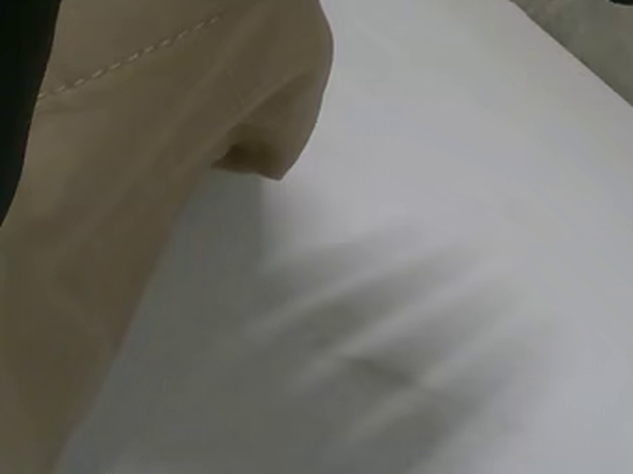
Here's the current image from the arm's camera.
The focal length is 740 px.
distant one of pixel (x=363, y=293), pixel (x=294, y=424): pixel (x=363, y=293)
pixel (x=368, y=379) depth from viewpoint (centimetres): 25.7
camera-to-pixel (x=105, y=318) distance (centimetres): 22.3
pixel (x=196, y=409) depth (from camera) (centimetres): 22.0
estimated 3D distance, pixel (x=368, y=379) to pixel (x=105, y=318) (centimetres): 9.0
